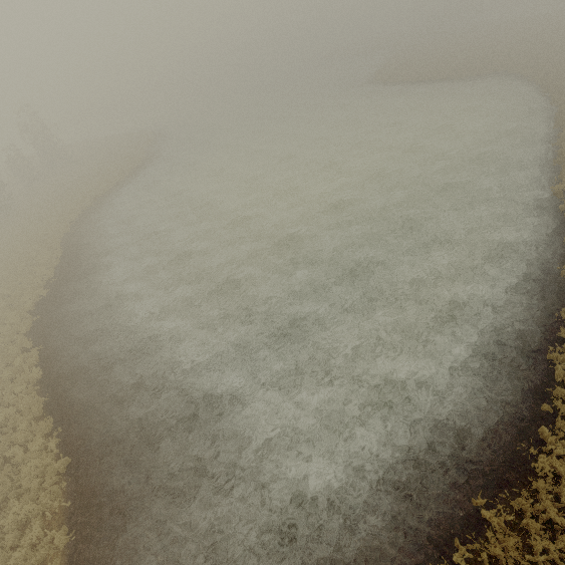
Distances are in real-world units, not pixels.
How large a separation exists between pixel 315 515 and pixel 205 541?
335cm

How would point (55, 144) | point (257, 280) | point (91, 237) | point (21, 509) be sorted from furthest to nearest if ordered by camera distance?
point (55, 144)
point (91, 237)
point (257, 280)
point (21, 509)

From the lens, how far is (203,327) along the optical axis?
16.2 m

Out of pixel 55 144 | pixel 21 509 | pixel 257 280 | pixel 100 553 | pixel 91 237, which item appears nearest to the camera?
pixel 100 553

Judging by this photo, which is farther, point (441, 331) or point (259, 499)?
point (441, 331)

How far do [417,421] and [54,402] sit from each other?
1504 centimetres

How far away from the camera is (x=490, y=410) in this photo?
11.0 meters

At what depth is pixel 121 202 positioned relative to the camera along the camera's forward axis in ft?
100.0

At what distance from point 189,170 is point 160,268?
17.5 meters

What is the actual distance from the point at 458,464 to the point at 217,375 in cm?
906

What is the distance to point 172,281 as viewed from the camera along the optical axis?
19.6 m

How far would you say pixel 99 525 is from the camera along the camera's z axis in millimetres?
10304

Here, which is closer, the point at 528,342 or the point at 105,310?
the point at 528,342

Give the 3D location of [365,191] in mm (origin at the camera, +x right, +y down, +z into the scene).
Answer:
(6147, -6825, 23946)

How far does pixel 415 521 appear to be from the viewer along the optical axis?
9177 mm

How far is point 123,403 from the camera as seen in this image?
1353cm

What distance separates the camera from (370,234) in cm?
1973

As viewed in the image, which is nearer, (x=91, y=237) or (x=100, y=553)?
(x=100, y=553)

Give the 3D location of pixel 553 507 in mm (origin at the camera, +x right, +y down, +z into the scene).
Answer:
(6818, 5658, 8575)

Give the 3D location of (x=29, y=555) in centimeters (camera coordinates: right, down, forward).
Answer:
(-763, 820, 962)
